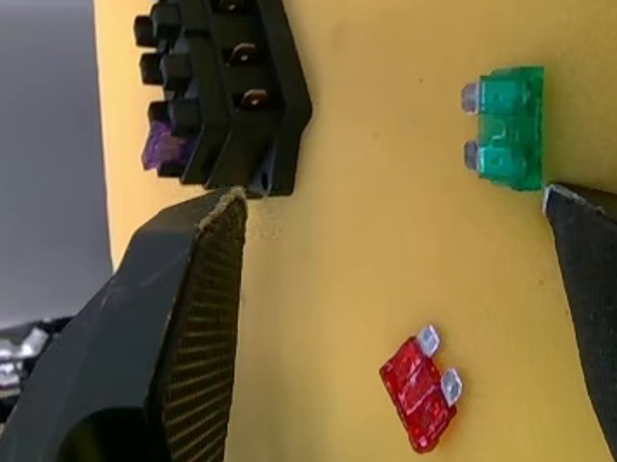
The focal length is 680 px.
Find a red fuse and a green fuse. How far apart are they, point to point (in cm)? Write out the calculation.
Red fuse: pixel (424, 393), depth ≈ 12.9 cm
Green fuse: pixel (507, 97), depth ≈ 10.3 cm
Difference across the image ≈ 5.5 cm
Depth difference = 12.9 - 10.3 = 2.6 cm
Distance = √(difference across the image² + depth difference²) = √(5.5² + 2.6²) = 6.1 cm
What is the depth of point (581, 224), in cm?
9.1
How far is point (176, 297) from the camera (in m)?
0.07
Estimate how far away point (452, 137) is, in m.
0.12
